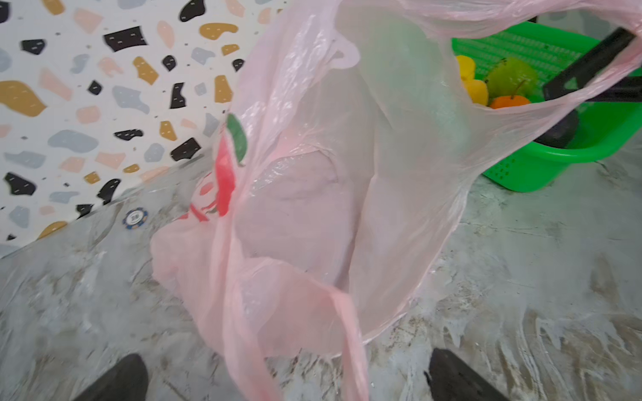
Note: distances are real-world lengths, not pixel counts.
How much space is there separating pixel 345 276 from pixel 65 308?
1.231 ft

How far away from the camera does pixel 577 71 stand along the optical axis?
10.54 inches

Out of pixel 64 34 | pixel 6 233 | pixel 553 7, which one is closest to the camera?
pixel 553 7

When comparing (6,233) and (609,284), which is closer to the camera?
(609,284)

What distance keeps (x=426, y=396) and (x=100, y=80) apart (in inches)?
21.71

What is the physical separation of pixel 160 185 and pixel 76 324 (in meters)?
0.230

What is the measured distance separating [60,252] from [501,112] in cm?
58.3

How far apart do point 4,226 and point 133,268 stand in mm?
238

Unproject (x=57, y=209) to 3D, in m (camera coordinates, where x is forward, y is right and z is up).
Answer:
(0.432, -0.444, -0.014)

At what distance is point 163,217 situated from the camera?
43.3cm

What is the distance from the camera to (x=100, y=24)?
35.6 cm

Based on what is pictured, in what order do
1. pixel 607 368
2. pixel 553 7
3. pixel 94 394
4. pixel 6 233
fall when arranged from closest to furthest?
pixel 94 394 < pixel 553 7 < pixel 607 368 < pixel 6 233

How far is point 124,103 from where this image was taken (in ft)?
1.382

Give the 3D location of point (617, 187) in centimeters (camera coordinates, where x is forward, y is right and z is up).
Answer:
(42.9, 38.7, 1.6)

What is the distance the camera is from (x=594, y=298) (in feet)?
1.114

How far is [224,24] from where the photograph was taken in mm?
460

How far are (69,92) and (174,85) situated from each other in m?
0.144

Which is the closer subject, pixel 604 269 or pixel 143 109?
pixel 604 269

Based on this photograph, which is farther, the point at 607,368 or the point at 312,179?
the point at 312,179

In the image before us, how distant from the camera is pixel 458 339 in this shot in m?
0.316

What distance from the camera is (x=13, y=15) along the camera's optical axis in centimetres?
30.0

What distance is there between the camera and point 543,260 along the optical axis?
36.8 centimetres

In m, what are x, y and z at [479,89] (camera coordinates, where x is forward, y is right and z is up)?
(0.482, 0.242, 0.161)
